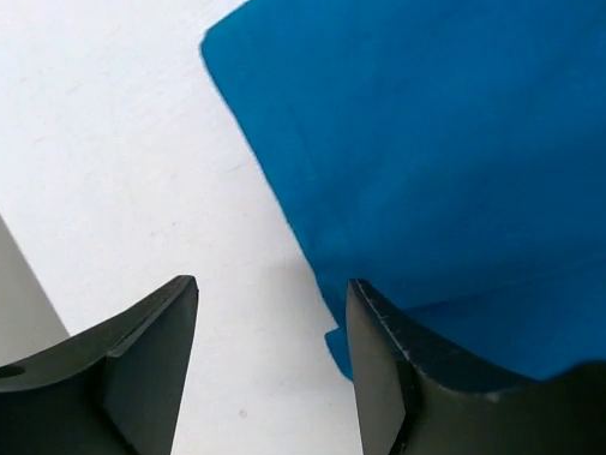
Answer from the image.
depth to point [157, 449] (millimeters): 105
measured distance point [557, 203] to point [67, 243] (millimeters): 261
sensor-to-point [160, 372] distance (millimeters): 106
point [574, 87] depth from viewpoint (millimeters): 137
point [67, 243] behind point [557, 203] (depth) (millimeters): 132
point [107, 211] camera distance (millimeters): 256
